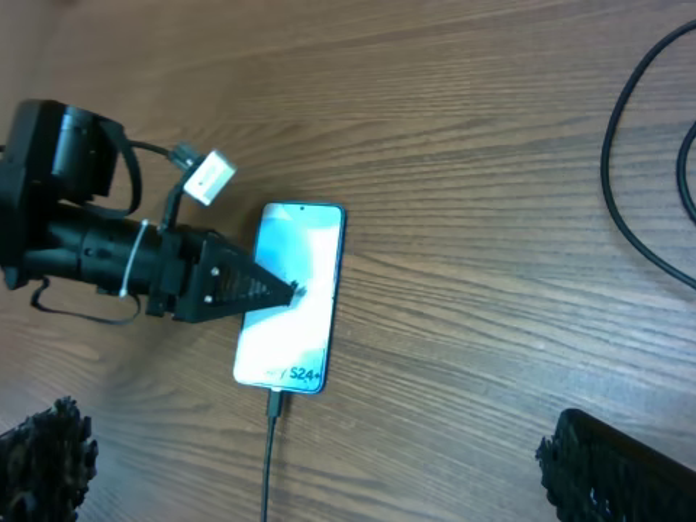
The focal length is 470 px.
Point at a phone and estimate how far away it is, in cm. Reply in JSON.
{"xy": [283, 342], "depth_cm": 39.3}
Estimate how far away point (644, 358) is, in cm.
27.3
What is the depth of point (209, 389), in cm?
43.8
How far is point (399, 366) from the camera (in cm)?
34.9
